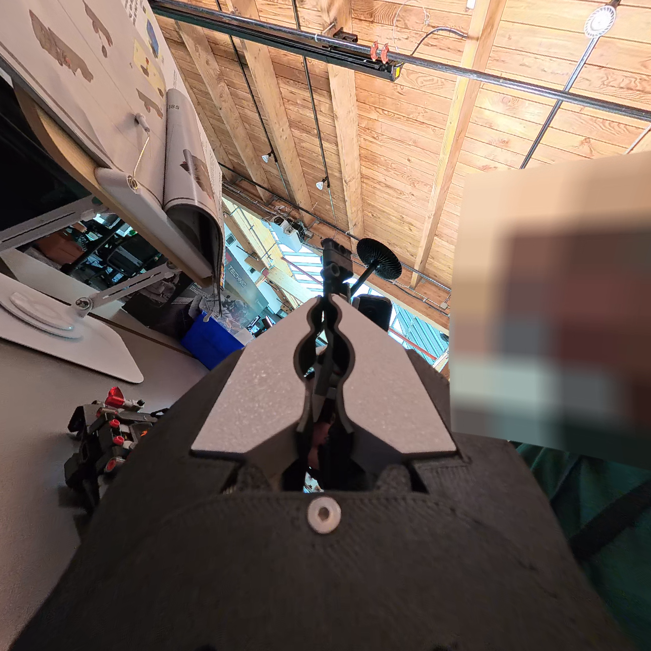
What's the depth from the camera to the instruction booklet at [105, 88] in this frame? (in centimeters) 24cm
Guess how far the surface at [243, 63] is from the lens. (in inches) 138in
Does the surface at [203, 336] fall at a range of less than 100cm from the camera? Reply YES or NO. YES
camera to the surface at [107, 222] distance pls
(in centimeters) 271cm
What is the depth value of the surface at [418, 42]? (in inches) 85in
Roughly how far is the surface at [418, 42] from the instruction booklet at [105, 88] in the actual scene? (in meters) 2.95m
